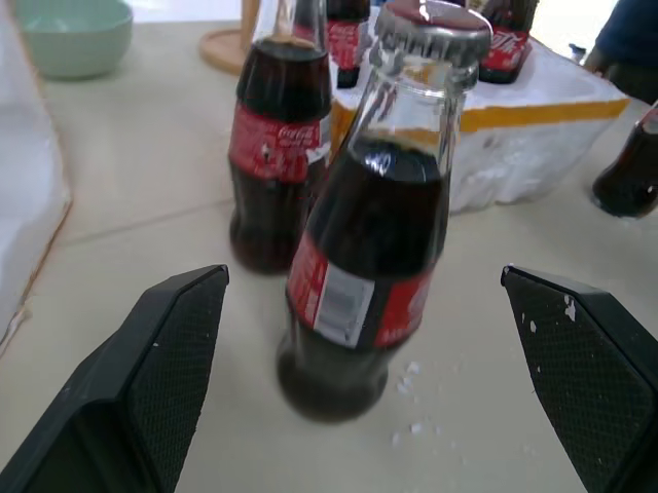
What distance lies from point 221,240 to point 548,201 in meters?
0.31

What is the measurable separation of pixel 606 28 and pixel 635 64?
105 millimetres

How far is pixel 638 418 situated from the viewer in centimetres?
6.1

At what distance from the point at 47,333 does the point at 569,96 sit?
413mm

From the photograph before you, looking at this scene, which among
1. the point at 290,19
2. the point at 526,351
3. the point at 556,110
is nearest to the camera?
the point at 526,351

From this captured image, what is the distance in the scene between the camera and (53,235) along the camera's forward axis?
0.26 metres

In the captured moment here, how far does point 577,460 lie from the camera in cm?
7.4

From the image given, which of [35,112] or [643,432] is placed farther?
[35,112]

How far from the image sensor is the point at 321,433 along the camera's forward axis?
19.8 cm

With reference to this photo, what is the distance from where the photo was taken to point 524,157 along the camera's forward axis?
325 mm

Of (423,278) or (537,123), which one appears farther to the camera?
(537,123)

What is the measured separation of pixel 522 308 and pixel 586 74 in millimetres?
352

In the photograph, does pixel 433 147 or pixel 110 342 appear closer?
pixel 110 342

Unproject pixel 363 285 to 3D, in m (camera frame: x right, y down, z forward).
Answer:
(0.012, 0.013, 0.142)

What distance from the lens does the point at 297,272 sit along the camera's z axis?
0.16 m

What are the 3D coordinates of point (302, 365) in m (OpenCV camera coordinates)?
(-0.012, 0.055, 0.189)

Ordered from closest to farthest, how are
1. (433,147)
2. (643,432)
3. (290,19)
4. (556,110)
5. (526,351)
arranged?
1. (643,432)
2. (526,351)
3. (433,147)
4. (290,19)
5. (556,110)

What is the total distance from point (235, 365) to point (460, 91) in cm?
17.0

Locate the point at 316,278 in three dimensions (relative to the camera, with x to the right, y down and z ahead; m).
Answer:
(-0.005, 0.011, 0.152)

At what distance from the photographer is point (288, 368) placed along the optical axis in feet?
0.67

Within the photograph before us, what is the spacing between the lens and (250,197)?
23.2 centimetres

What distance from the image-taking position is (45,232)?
0.834 feet

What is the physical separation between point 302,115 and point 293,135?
0.035 feet
